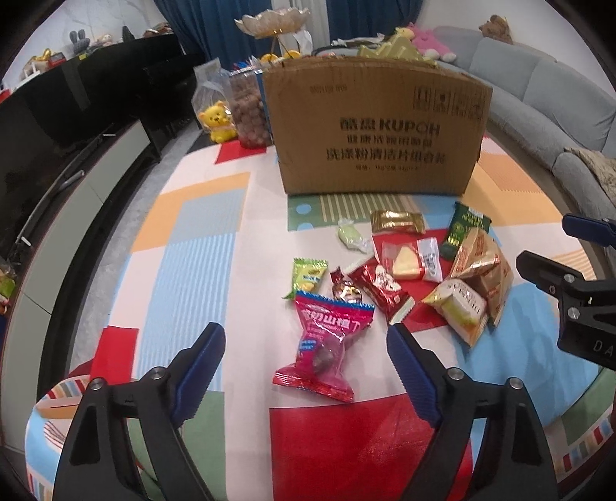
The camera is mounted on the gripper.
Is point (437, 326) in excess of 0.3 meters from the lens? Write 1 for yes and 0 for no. 0
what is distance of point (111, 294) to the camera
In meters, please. 0.756 meters
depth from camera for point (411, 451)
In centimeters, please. 11.7 centimeters
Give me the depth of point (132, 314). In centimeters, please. 21.3 centimeters
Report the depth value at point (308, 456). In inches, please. 5.0 inches
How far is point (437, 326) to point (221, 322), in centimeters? 18.8 centimeters
